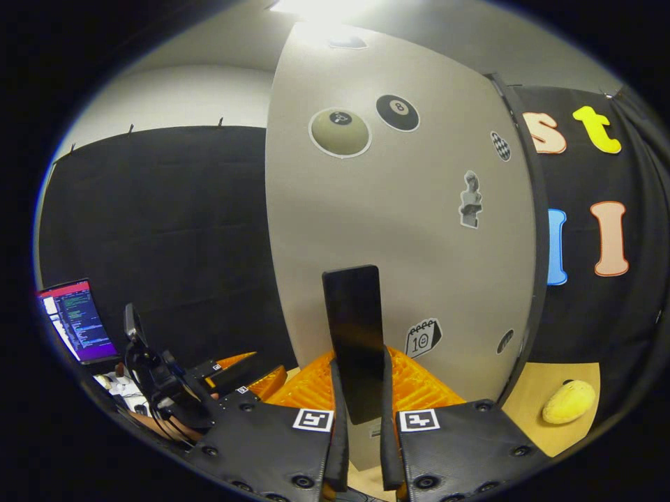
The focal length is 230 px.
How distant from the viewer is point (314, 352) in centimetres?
12.5

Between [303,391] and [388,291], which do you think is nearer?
[303,391]

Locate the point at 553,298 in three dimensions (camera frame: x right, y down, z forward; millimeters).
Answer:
(684, 172, 437)

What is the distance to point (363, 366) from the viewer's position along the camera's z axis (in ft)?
0.38

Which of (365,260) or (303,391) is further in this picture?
(365,260)

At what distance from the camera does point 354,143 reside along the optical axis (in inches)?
5.31

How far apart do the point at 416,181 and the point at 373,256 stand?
0.07 m

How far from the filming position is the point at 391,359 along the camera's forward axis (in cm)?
11.7

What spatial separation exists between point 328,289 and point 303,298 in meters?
0.02

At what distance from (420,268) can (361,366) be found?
8.7cm

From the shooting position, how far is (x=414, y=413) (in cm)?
5.9

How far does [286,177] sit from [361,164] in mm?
51

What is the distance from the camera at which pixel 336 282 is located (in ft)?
0.37

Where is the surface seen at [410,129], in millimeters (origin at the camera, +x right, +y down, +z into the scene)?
(56, -112, 147)

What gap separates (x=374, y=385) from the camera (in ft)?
0.38

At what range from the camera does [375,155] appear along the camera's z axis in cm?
14.0

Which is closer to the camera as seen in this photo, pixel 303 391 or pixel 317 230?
pixel 303 391

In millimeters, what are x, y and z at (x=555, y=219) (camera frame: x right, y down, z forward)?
(684, -122, 438)

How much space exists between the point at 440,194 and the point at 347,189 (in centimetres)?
7.8

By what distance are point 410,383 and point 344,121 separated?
7.35 inches

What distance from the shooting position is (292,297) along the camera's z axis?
0.12 meters
